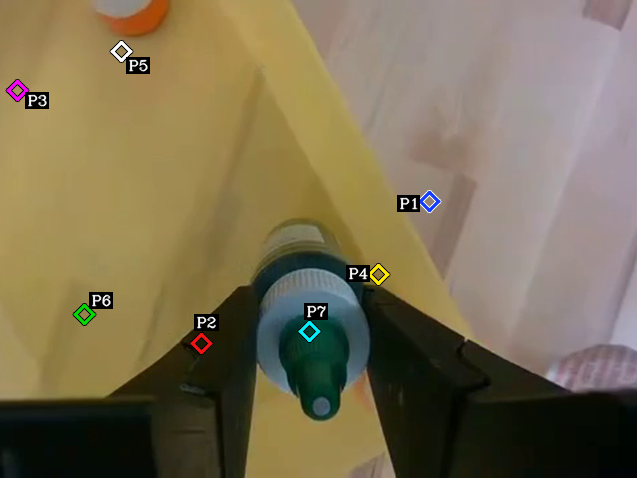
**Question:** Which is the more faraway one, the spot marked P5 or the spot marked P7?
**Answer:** The spot marked P5, I'd say.

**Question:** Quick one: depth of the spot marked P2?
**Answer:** The camera is 7.3 centimeters from the spot marked P2.

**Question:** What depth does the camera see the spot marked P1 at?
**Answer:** The camera is 22.2 centimeters from the spot marked P1.

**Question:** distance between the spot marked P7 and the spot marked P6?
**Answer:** Just about 15.7 centimeters.

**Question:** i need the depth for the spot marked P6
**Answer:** 20.0 centimeters or so.

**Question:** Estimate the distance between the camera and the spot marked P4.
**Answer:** About 21.7 centimeters from the camera.

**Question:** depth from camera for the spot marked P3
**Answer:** I'd estimate 19.0 centimeters.

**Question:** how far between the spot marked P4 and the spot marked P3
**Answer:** Around 19.4 centimeters.

